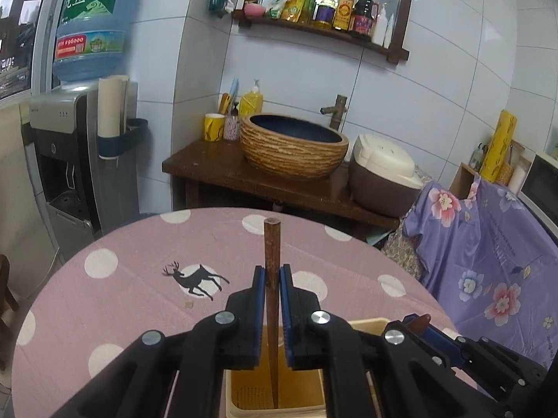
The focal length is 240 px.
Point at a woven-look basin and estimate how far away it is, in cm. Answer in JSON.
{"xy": [294, 148], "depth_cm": 66.3}
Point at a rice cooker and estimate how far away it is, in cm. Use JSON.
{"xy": [381, 175], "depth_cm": 60.3}
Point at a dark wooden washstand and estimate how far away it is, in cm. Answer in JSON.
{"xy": [209, 162], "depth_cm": 76.9}
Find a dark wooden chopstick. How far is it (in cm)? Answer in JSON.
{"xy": [272, 245], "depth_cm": 11.9}
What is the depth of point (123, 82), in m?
0.46
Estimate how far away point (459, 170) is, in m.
0.98
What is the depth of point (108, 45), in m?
0.45
